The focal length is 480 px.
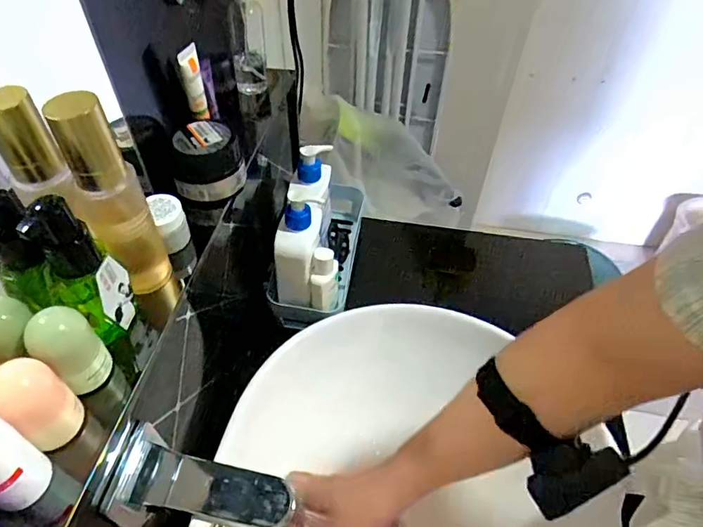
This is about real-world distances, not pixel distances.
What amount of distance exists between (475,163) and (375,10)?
0.729 meters

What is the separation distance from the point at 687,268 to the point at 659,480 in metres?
0.209

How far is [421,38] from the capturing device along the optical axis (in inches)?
49.33

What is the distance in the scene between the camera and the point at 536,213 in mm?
2115

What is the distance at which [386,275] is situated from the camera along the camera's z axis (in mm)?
831

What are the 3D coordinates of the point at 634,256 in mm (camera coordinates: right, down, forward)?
(1165, -28, 2124)

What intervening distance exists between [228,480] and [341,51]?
1.190m

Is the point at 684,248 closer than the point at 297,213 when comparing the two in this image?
Yes

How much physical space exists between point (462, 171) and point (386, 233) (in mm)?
1027

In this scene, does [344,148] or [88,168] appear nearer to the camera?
[88,168]

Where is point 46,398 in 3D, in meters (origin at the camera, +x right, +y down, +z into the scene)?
(-0.183, 0.081, 0.274)

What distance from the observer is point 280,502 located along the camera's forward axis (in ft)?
1.059

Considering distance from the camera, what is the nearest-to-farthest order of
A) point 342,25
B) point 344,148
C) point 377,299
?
point 377,299 → point 344,148 → point 342,25

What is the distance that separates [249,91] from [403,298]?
1.408ft

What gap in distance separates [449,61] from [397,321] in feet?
3.267

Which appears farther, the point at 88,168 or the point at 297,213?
the point at 297,213

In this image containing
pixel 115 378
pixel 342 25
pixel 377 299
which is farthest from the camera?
pixel 342 25

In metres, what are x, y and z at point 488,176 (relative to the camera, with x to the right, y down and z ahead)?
(0.495, -0.317, 1.813)

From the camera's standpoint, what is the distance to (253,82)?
61.1 centimetres

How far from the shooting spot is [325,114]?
1.010m

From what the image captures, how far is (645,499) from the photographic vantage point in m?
0.417

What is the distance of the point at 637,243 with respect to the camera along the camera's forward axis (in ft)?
7.291

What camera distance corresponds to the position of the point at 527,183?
6.355 ft
